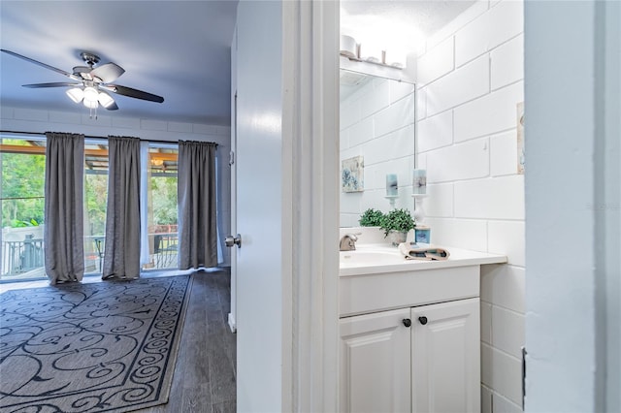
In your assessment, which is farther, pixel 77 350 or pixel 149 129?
pixel 149 129

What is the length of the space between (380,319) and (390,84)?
1485 millimetres

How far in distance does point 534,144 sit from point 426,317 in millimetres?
1008

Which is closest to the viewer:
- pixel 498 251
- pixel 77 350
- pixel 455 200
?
pixel 498 251

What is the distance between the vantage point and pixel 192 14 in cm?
207

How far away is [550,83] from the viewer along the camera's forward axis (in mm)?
243

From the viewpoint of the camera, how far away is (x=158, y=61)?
2730mm

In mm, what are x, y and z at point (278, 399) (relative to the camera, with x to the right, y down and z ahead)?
(-75, 463, 702)

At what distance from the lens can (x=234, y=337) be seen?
90.0 inches

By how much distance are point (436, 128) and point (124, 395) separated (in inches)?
90.7

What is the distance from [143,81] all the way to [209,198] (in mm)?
1893

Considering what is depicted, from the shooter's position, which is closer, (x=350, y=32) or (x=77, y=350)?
(x=350, y=32)

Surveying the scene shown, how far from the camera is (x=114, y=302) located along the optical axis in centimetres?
309

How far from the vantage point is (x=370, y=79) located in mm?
1864

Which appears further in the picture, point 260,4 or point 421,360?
point 421,360

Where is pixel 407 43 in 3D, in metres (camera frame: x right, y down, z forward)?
(0.61, -1.03, 1.86)

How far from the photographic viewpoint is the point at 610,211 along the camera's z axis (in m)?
0.22

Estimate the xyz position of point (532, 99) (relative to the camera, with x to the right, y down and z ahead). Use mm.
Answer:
(195, -94, 258)

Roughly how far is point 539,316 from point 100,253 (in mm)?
5443

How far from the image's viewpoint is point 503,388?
1.33 m

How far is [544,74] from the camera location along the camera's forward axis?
0.81 ft

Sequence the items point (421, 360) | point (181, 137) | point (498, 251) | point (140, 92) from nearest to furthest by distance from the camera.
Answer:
1. point (421, 360)
2. point (498, 251)
3. point (140, 92)
4. point (181, 137)

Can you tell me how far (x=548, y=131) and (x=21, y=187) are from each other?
18.8 feet
